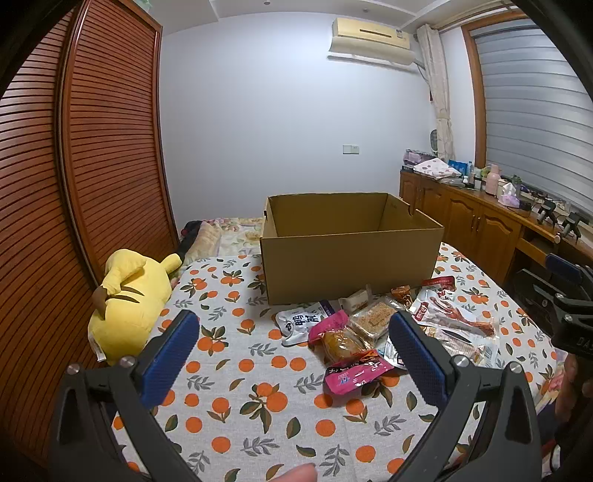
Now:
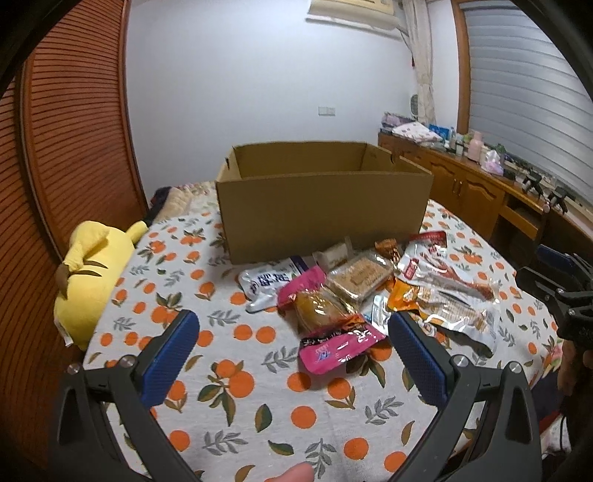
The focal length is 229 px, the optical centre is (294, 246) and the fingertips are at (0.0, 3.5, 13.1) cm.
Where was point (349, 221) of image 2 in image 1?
[370, 270]
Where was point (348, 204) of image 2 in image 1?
[369, 257]
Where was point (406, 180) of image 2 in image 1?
[420, 235]
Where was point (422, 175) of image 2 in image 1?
[434, 229]
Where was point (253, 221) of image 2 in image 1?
[290, 271]
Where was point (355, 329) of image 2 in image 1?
[370, 360]
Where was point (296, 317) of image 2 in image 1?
[323, 351]
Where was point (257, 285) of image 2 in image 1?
[292, 324]
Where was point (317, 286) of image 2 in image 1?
[342, 326]
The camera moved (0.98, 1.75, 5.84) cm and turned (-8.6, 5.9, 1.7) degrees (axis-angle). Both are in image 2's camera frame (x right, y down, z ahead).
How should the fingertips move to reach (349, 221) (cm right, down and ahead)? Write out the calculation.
Match in image 1: (370, 270)
Lens distortion: too large to triangulate
Estimated depth: about 29.9 cm
Right of the camera: about 7.3 cm
Down from the camera: about -3.4 cm
From the fingertips = (right, down, depth) - fingertips = (7.3, -3.4, 29.9) - (0.0, 3.5, 13.1) = (7.3, -6.9, 16.8) cm
Between the fingers? no
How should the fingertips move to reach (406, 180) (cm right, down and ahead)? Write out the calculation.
Match in image 1: (420, 235)
Lens distortion: too large to triangulate
Estimated depth: about 27.6 cm
Right of the camera: about 15.3 cm
Down from the camera: about -9.0 cm
From the fingertips = (right, down, depth) - fingertips = (15.3, -9.0, 27.6) - (0.0, 3.5, 13.1) = (15.3, -12.5, 14.5) cm
Between the fingers? no
